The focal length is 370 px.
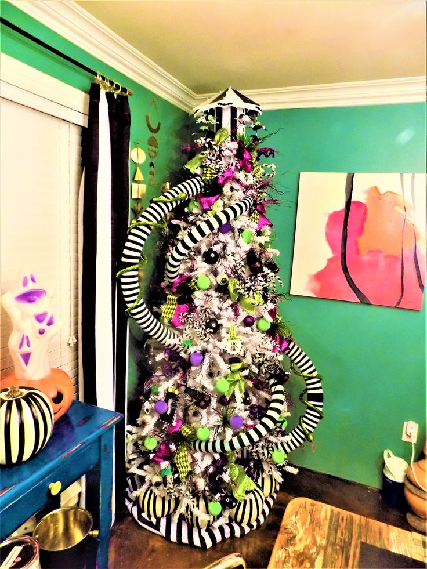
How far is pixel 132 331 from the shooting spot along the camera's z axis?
2.16 metres

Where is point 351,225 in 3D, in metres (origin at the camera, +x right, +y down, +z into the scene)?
(0.83, -0.35, 2.23)

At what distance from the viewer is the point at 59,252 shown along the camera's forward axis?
162 cm

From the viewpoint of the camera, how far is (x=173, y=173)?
7.79 feet

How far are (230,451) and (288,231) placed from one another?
4.47ft

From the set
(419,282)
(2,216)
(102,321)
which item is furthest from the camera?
(419,282)

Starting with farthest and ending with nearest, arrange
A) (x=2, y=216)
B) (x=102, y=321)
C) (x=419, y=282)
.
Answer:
(x=419, y=282)
(x=102, y=321)
(x=2, y=216)

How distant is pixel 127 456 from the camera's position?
201 cm

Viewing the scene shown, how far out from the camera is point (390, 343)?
2246 millimetres

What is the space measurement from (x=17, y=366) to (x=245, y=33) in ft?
5.20

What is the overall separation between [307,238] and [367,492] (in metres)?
1.62

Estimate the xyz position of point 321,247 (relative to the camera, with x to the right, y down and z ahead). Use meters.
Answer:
(0.67, -0.23, 2.32)

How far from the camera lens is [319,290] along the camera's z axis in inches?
92.6

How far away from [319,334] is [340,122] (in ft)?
4.27

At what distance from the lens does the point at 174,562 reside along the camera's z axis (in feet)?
5.76

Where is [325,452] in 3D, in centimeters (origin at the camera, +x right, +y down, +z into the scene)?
(74, 110, 244)

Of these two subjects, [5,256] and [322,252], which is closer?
[5,256]

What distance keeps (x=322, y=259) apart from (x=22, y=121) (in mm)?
1733

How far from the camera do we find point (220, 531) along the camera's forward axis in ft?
6.24

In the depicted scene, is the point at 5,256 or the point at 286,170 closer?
the point at 5,256

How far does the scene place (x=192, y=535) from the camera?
6.10ft

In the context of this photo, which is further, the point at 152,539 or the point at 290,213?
the point at 290,213

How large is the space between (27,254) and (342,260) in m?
1.72
